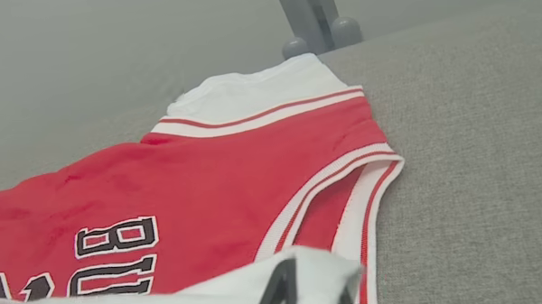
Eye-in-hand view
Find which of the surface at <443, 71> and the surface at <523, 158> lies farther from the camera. surface at <443, 71>
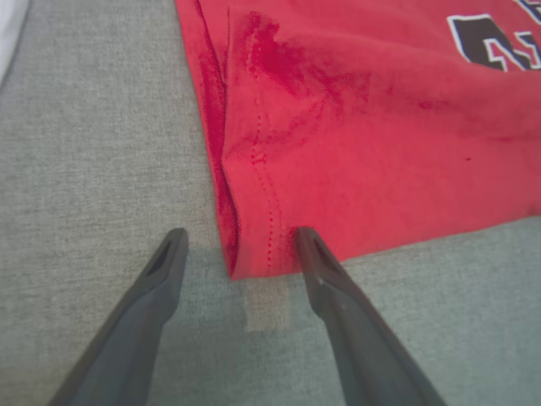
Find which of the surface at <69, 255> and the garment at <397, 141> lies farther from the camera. garment at <397, 141>
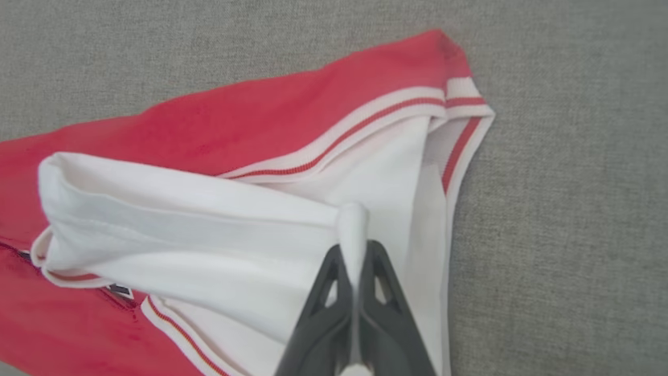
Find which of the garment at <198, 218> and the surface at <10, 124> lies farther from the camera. surface at <10, 124>
